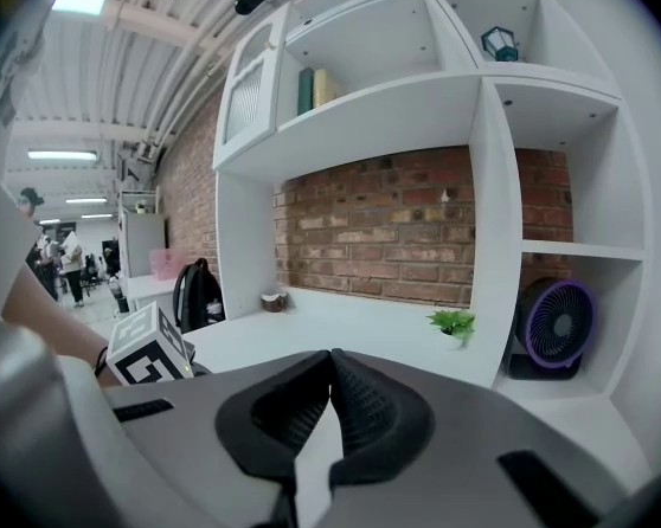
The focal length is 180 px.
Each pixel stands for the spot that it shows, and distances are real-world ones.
Query: Quick check: how far is the spot at pixel (293, 141) from the spot at pixel (464, 258)?
Result: 57.9 centimetres
Query: Depth estimate for the spot at pixel (348, 181), please.
Result: 61.7 centimetres
Query: Compute the depth of the spot at pixel (464, 258) in camera coordinates.
Result: 46.2 centimetres
Query: Of the spot at pixel (392, 289) and the spot at pixel (448, 219), is the latter farther from the camera? True or false?
Result: False
Query: How far away from the viewer does the spot at pixel (435, 226) sit?
Result: 49.5 centimetres
Query: Out of the spot at pixel (293, 141) and the spot at pixel (262, 210), which one is the farther away?
Result: The spot at pixel (262, 210)
Query: What distance is there between the spot at pixel (392, 289) and the spot at pixel (448, 219)?
Result: 28.6 centimetres
